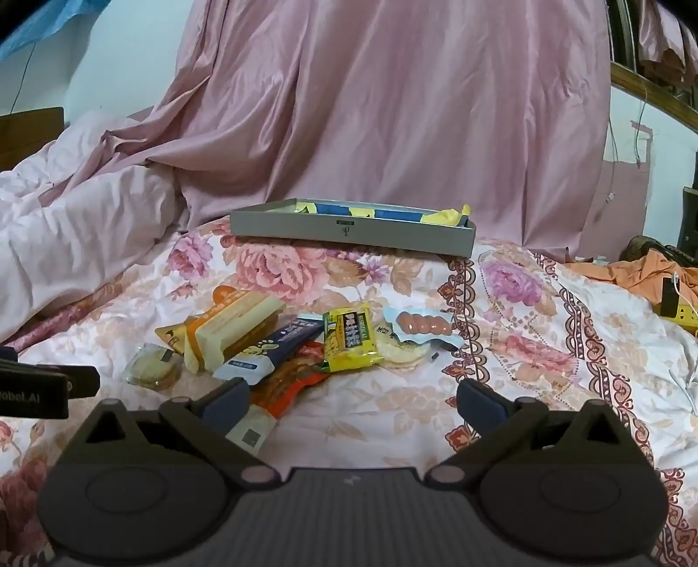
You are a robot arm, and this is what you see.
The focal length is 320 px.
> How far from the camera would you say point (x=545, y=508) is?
Approximately 4.0 centimeters.
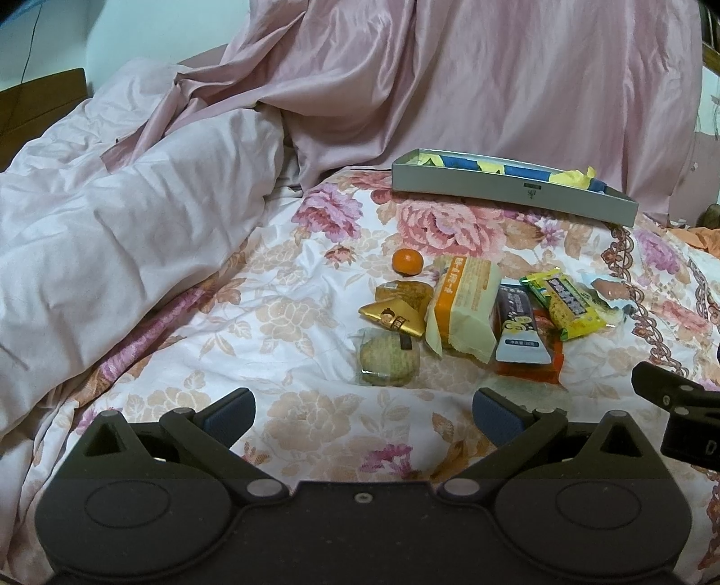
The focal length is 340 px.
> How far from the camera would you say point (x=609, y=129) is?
Approximately 55.1 centimeters.
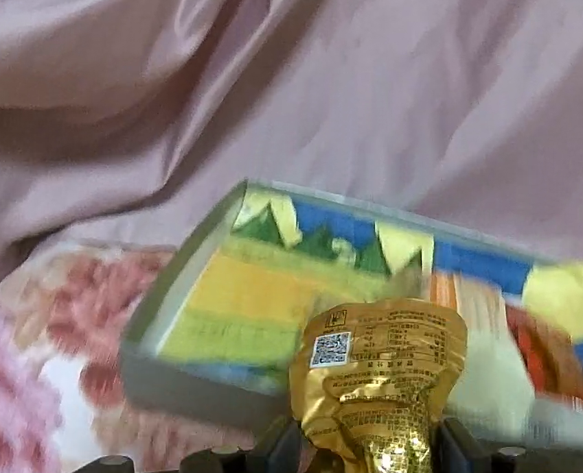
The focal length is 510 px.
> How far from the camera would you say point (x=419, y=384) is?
Approximately 14.1 centimeters.
